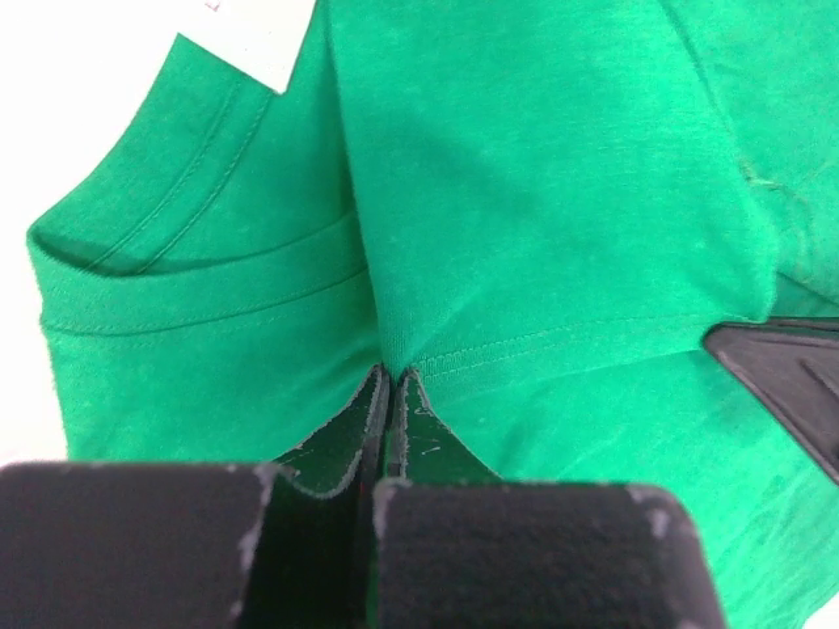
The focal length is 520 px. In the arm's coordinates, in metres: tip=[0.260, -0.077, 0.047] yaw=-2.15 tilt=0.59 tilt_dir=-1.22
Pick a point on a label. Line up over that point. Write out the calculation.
Label: pixel (257, 36)
Going straight down, the gripper lands at: (375, 346)
Gap right in the picture ≈ -0.026 m
Gap up in the picture ≈ 0.089 m
Picture right, in the arm's axes = (cos(yaw), sin(yaw)) = (cos(-2.15), sin(-2.15)) = (-0.547, -0.837)
Picture up, in the arm's axes = (-sin(yaw), cos(yaw)) = (0.837, -0.547)
Move = gap right · picture right + gap up · picture up = -0.026 · (-0.547, -0.837) + 0.089 · (0.837, -0.547) = (0.089, -0.027) m
Target = tip + move = (0.260, -0.077) + (0.089, -0.027) = (0.349, -0.104) m
Length of the move = √(0.089² + (-0.027)²) = 0.093 m
Lined up before the move (within 0.02 m)? 0.093 ≥ 0.02, so no
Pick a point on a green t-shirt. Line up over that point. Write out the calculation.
Green t-shirt: pixel (514, 202)
Going straight down, the gripper lands at: (375, 346)
Gap right in the picture ≈ 0.053 m
Gap up in the picture ≈ 0.042 m
Picture right, in the arm's axes = (cos(yaw), sin(yaw)) = (cos(-2.15), sin(-2.15)) = (-0.547, -0.837)
Picture up, in the arm's axes = (-sin(yaw), cos(yaw)) = (0.837, -0.547)
Move = gap right · picture right + gap up · picture up = 0.053 · (-0.547, -0.837) + 0.042 · (0.837, -0.547) = (0.006, -0.067) m
Target = tip + move = (0.260, -0.077) + (0.006, -0.067) = (0.266, -0.144) m
Length of the move = √(0.006² + (-0.067)²) = 0.067 m
Lined up before the move (within 0.02 m)? 0.067 ≥ 0.02, so no
